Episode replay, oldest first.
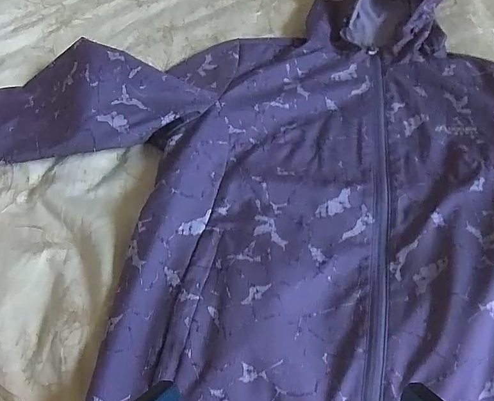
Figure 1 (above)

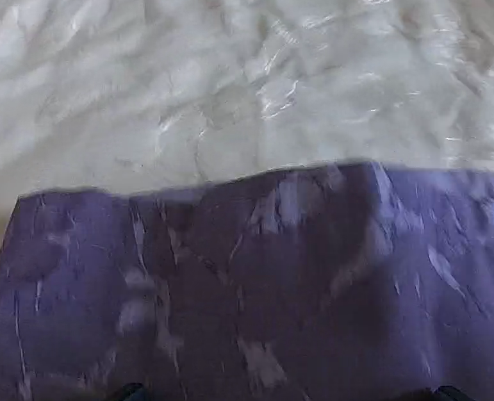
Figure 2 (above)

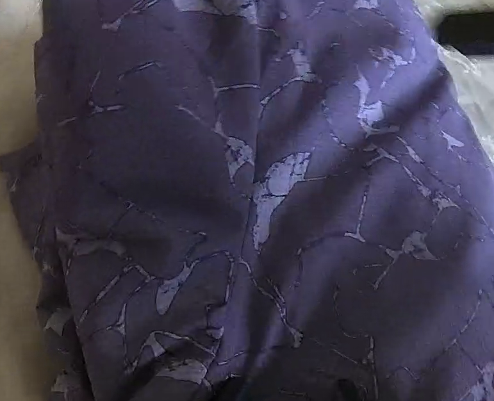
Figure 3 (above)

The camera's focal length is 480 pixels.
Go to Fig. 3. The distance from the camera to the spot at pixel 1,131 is 20.3 cm.
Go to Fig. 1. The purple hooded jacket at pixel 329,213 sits 40.3 cm from the camera.
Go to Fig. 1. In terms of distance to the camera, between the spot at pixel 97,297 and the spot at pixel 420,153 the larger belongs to the spot at pixel 420,153.
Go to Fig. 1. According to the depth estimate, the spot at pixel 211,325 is 35.1 cm from the camera.
